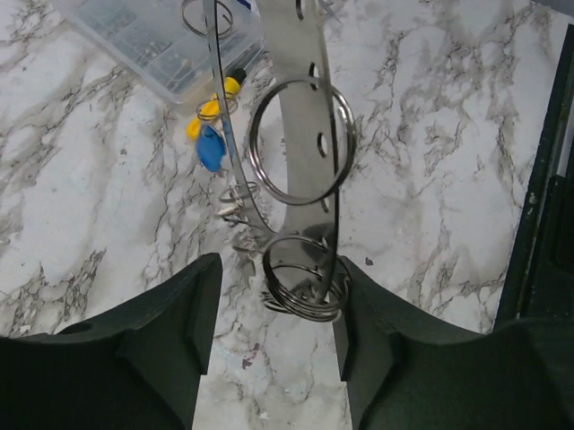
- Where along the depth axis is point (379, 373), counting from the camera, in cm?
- The depth is 7.6 centimetres.
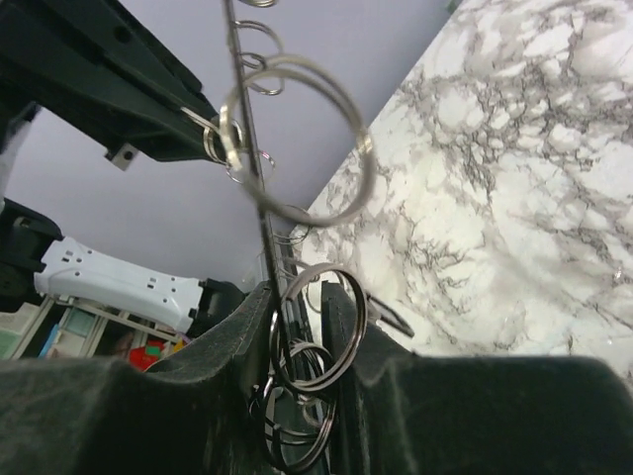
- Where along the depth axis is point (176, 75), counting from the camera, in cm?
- The depth is 23.8 centimetres.
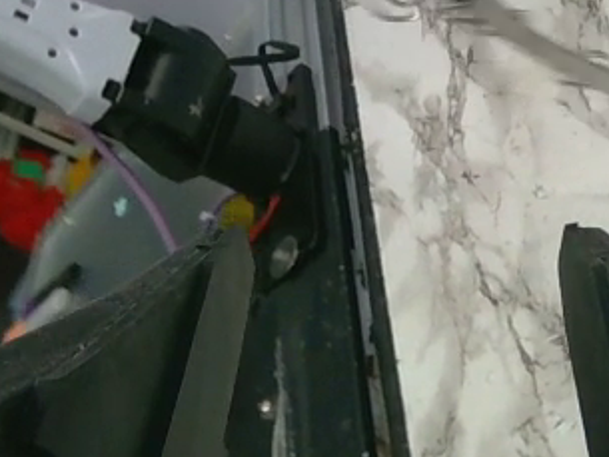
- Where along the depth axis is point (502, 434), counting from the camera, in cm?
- The depth is 34.3 centimetres.
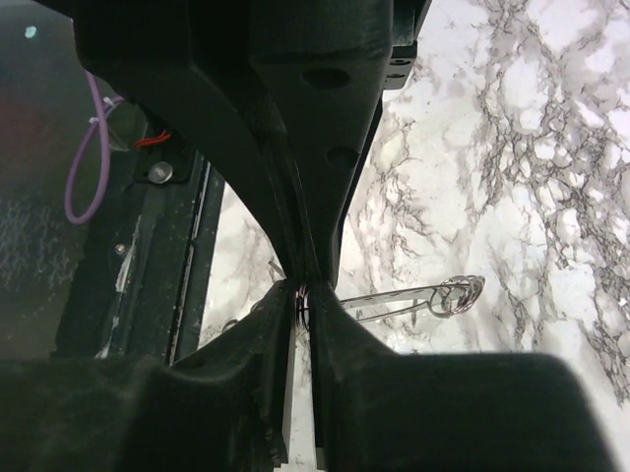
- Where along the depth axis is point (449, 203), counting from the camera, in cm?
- The depth is 40.8 centimetres.
